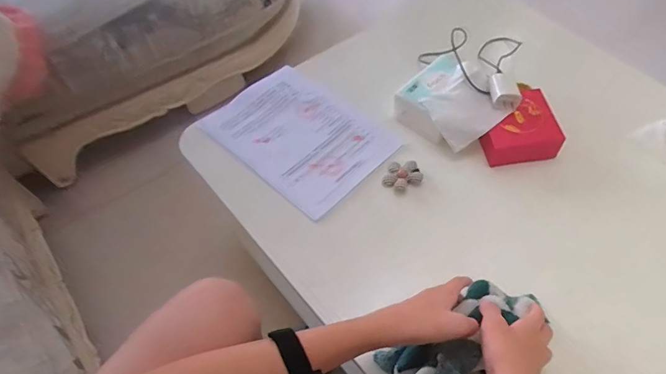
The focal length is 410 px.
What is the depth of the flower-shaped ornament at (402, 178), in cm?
65.5
